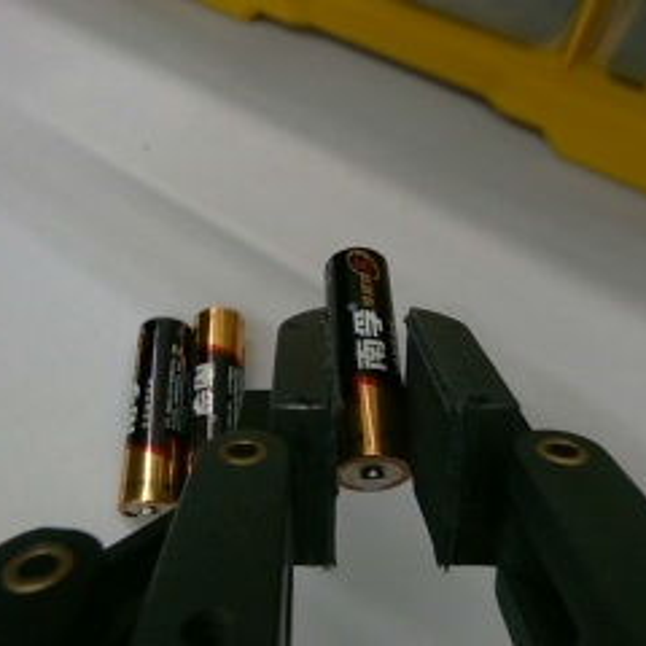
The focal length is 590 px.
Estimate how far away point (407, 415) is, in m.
0.090
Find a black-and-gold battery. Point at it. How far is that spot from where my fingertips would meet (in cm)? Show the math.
Where the fingertips would meet: at (365, 356), depth ≈ 11.2 cm
Black-and-gold battery: at (219, 324), depth ≈ 15.6 cm
Forward = object depth − fingertip depth = 15.6 − 11.2 = 4.4 cm
Right of the fingertips ≈ -3.5 cm
Down from the fingertips ≈ -0.6 cm
Total distance = √(forward² + right² + down²) = √(4.4² + (-3.5)² + (-0.6)²) = 5.7 cm
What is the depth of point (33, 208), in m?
0.191
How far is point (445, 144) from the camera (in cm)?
20.5
